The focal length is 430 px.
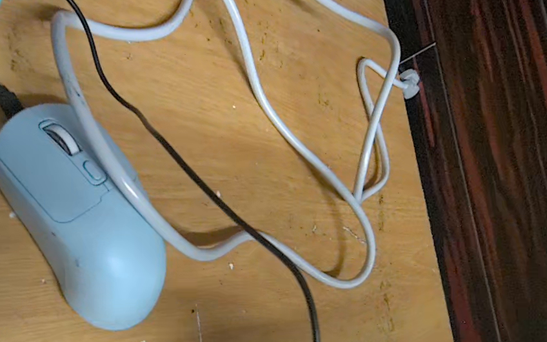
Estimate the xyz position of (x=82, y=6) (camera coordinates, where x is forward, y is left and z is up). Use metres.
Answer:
(0.255, 0.111, 0.088)

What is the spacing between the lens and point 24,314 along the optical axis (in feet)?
0.570

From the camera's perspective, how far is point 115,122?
24.7 centimetres

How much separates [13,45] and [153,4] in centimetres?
11.1

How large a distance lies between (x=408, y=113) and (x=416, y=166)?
0.097 metres

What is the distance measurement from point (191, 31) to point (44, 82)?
0.128 m

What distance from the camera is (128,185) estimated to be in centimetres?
18.7

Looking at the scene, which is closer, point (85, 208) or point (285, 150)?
point (85, 208)

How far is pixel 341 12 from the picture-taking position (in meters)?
0.480

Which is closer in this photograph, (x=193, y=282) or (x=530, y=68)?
(x=193, y=282)

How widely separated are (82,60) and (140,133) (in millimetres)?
49

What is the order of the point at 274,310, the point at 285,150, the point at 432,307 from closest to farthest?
1. the point at 274,310
2. the point at 285,150
3. the point at 432,307

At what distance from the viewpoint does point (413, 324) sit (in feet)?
1.531

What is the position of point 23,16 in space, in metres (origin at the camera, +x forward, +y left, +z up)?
(0.222, 0.130, 0.075)

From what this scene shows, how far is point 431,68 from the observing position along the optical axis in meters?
0.633

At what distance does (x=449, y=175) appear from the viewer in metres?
0.600

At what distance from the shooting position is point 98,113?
0.240m

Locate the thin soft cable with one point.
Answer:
(228, 215)
